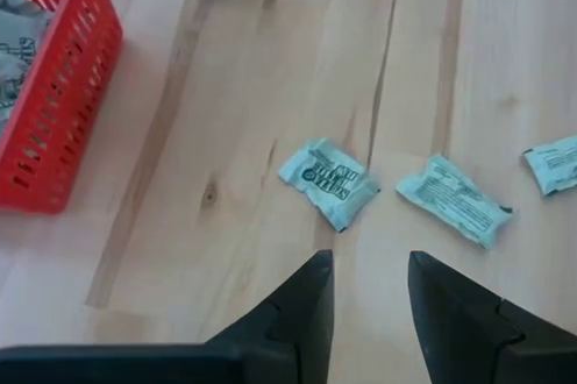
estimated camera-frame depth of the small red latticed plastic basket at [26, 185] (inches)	6.8
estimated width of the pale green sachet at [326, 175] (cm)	3.3
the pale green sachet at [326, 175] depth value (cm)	20.6
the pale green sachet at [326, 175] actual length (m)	0.046
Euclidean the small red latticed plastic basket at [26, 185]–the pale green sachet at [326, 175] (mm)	143
